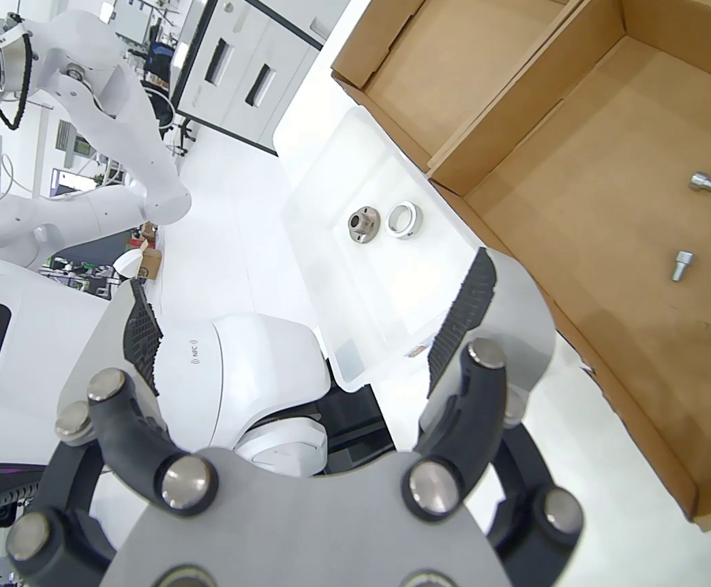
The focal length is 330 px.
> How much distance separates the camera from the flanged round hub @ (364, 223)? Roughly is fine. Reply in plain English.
The distance between the lens and the flanged round hub @ (364, 223) is 0.47 m.
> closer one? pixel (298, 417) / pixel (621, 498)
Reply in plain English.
Of pixel (298, 417) and pixel (621, 498), the lower depth value goes to pixel (621, 498).
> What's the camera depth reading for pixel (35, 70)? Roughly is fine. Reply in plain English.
In camera coordinates, pixel (35, 70) has a depth of 0.28 m.
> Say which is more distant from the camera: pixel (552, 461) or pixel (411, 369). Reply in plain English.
For pixel (552, 461) versus pixel (411, 369), the deeper object is pixel (411, 369).
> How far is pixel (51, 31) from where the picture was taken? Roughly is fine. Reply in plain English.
The estimated depth of pixel (51, 31) from the camera is 0.27 m.
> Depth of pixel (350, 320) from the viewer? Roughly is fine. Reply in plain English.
From the lens, pixel (350, 320) is about 0.43 m away.
